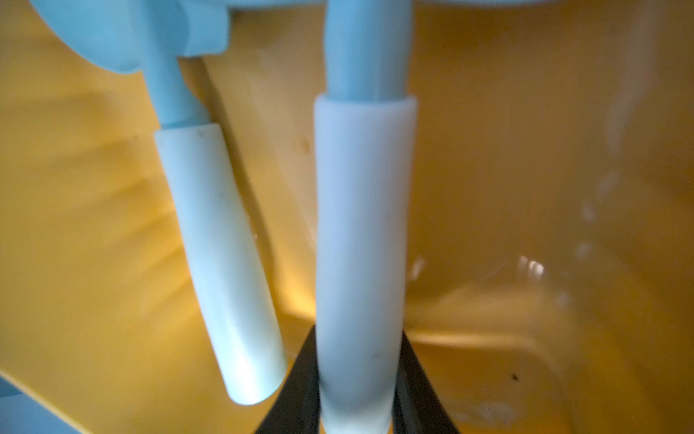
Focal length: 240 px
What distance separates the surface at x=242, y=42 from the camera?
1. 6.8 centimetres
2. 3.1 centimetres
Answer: 1
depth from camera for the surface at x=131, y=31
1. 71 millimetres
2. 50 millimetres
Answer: 1
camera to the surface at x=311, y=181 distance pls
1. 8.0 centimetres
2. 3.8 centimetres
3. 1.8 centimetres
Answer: 1
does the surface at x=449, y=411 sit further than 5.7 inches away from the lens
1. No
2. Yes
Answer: 1
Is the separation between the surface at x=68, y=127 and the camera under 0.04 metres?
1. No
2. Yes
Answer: 1
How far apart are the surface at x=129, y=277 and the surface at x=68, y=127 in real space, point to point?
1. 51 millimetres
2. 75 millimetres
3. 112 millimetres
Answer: 1
